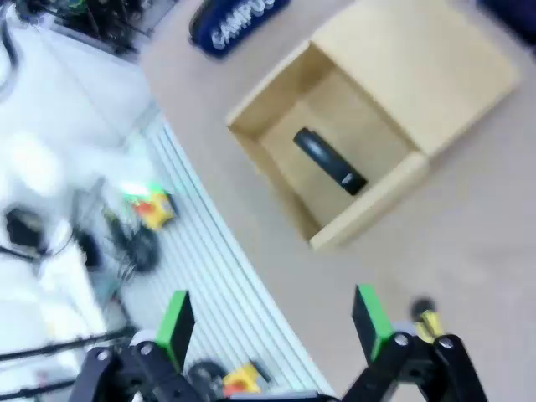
Q1. Against the pencil case seen at (239, 22) as a reference, what is the depth of the box seen at (375, 202) relative to the camera? Answer farther or closer.
A1. closer

Q2. From this view, does the stapler appear wider than 5 centimeters? (Y/N)
A2. N

Q3. Which way, left or right, should the box seen at (375, 202) be dragged across the image to reach the pencil case seen at (239, 22)?
A3. left

Q4. For the stapler to end up at the pencil case seen at (239, 22), does it shift right or left?
A4. left

Q5. For the pencil case seen at (239, 22) to reach the box seen at (375, 202), which vertical direction in the image does it need to move?
A5. down

Q6. Should the pencil case seen at (239, 22) go down or up in the frame in order to reach the stapler?
A6. down

